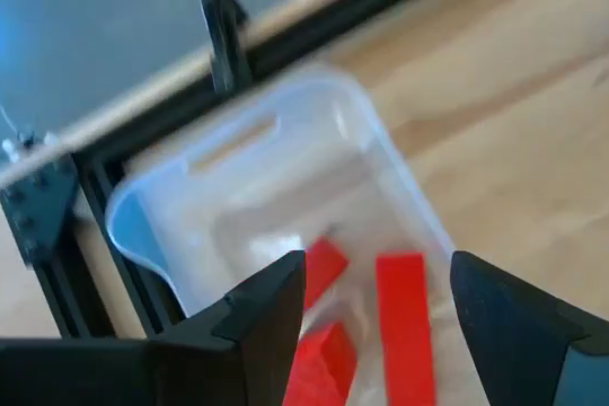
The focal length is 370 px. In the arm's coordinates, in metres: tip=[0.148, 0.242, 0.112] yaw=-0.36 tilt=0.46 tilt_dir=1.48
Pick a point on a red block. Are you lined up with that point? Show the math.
Red block: pixel (399, 266)
Spot straight below the gripper: (392, 254)
Error right in the picture ≈ 0.005 m
Error up in the picture ≈ -0.007 m
Picture right, in the arm's axes = (cos(yaw), sin(yaw)) = (cos(-0.36), sin(-0.36)) = (0.936, -0.352)
Picture up, in the arm's axes = (-sin(yaw), cos(yaw)) = (0.352, 0.936)
Move = error right · picture right + error up · picture up = 0.005 · (0.936, -0.352) + (-0.007) · (0.352, 0.936) = (0.002, -0.008) m
Goal = tip + move = (0.148, 0.242) + (0.002, -0.008) = (0.150, 0.234) m
Distance to move = √(0.002² + (-0.008)²) = 0.008 m
Lined up (within 0.02 m)? 0.008 < 0.02, so yes
